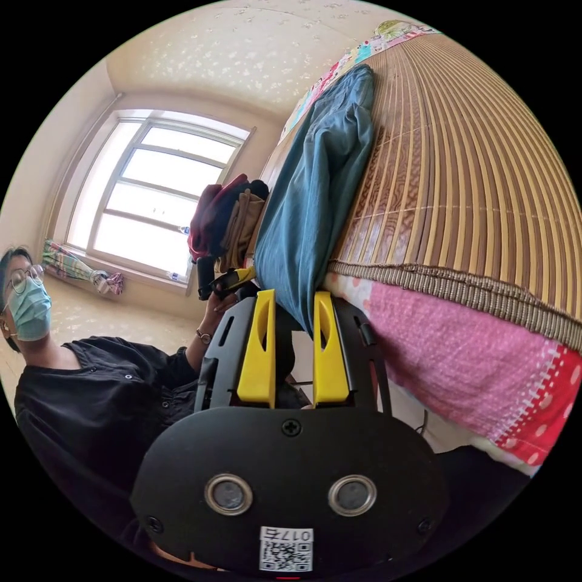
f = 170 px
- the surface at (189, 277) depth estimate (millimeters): 1429
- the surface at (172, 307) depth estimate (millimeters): 1420
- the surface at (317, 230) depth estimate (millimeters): 134
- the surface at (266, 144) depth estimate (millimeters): 1328
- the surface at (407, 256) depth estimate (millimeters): 80
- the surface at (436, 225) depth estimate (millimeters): 67
